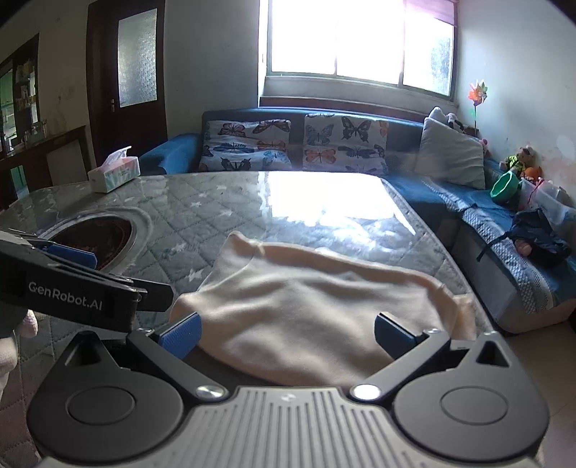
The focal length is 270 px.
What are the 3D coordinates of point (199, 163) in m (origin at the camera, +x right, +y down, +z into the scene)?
(-0.579, -0.553, 1.612)

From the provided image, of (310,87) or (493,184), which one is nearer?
(493,184)

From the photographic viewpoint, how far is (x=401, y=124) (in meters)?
1.744

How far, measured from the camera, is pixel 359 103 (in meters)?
2.103

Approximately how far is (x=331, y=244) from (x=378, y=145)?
1688 mm

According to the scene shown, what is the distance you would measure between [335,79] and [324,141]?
1.039 m

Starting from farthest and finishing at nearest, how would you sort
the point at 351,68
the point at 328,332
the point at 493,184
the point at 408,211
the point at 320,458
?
the point at 351,68 → the point at 493,184 → the point at 408,211 → the point at 328,332 → the point at 320,458

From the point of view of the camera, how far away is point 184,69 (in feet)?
5.399

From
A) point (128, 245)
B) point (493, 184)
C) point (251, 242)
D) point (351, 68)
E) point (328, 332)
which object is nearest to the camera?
point (328, 332)

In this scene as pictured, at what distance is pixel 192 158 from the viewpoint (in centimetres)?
163.0

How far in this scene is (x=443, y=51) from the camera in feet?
6.508

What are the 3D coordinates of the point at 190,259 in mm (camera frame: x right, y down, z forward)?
(-128, 14, 333)

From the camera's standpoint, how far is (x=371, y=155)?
5.738 feet

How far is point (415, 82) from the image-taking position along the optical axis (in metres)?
2.243

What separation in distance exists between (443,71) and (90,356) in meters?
3.410

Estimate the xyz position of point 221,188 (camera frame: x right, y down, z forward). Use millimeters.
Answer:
(-141, -127, 538)

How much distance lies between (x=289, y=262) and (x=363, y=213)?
227mm

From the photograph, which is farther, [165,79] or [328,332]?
[165,79]

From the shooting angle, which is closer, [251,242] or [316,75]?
[251,242]

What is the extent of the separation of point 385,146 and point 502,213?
0.968 meters

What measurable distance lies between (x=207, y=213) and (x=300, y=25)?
106.04 inches

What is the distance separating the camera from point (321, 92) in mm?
2273

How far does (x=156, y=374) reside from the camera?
6.6 centimetres
